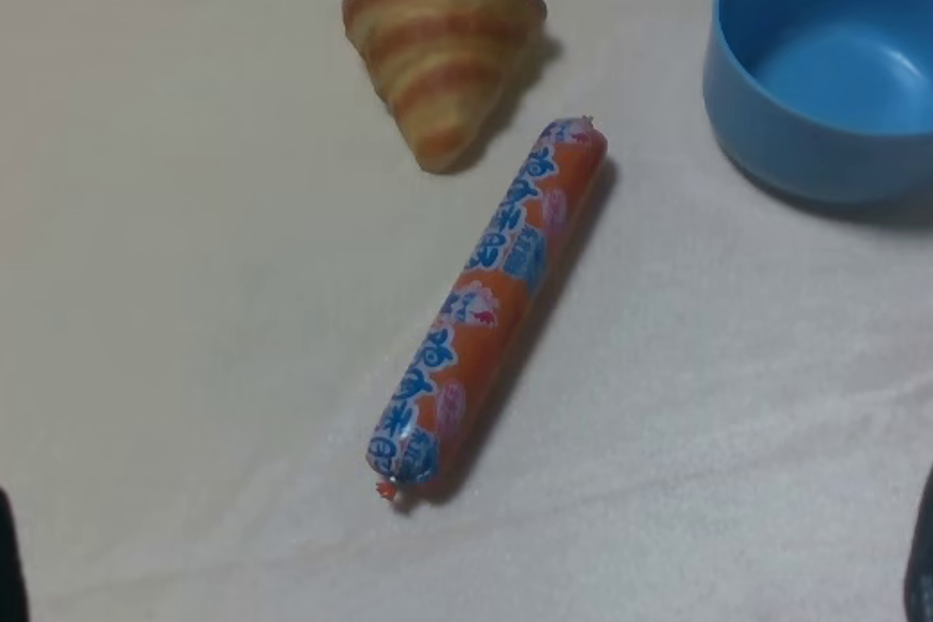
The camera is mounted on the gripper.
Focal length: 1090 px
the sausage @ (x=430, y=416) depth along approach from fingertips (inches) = 8.4
